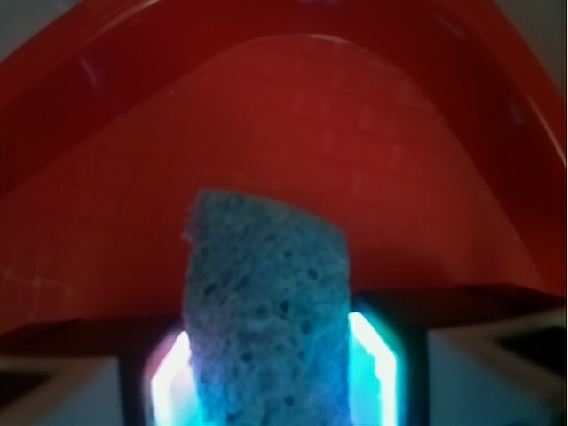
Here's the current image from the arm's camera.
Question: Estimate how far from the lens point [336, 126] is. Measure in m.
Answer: Approximately 0.074 meters

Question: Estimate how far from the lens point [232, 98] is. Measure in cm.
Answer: Approximately 7.4 centimeters

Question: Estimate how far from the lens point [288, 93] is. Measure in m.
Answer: Approximately 0.075 meters

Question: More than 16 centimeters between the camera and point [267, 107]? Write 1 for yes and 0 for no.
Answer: 0

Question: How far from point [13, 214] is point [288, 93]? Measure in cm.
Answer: Approximately 7.9 centimeters

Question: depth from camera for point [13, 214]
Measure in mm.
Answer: Approximately 72 millimeters

